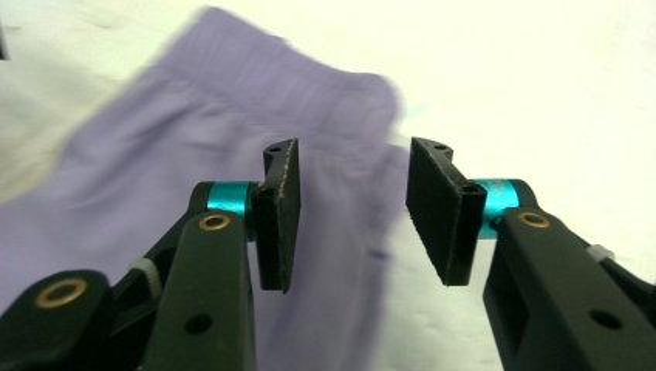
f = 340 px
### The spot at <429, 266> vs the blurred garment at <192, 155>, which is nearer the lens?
That's the spot at <429, 266>.

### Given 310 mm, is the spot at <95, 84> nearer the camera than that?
yes

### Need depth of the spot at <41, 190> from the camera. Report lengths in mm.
About 167 mm from the camera.

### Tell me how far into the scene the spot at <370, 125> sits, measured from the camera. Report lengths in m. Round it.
About 0.17 m.

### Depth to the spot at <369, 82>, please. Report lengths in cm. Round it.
That's 19 cm.

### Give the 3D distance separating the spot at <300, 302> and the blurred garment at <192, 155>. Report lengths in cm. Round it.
About 9 cm apart.

